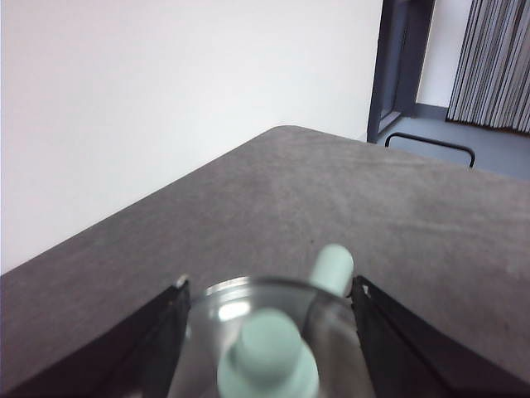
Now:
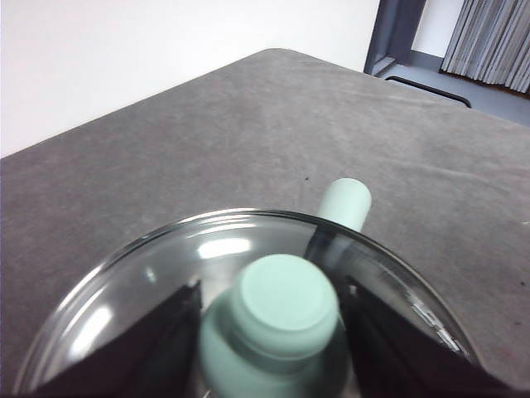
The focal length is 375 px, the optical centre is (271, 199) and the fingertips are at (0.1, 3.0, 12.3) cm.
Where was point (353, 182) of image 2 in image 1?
[338, 249]
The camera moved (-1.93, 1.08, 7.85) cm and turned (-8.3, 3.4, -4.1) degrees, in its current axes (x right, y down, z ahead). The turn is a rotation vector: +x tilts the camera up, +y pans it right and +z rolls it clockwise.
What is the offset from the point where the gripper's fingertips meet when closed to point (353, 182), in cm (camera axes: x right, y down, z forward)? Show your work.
In image 1: (338, 249)
Lens distortion: small
With the camera's turn undone = (338, 249) rotated by (8.3, -3.4, 4.1) degrees = (313, 198)
Disparity in x = 313 - 353 = -40 px
Pixels from centre = 313 - 271 = 42 px
Depth = (focal length * move right - pixels from centre * move ahead) / disparity = (375 * (-1.93) - 42 * 7.85) / (-40) = (-723.75 - 329.7) / (-40) = -1053.45 / (-40) = 26.3 cm
Right of the camera = (x - centre x) * depth / focal length = (353 - 271) * 26.3 / 375 = 5.8 cm
Down from the camera = (y - centre y) * depth / focal length = (182 - 199) * 26.3 / 375 = -1.2 cm
Offset = (right, down, depth) - fingertips = (5.8, -1.2, 26.3) - (0.1, 3.0, 12.3) = (5.7, -4.2, 14.0) cm
Between the fingers? no
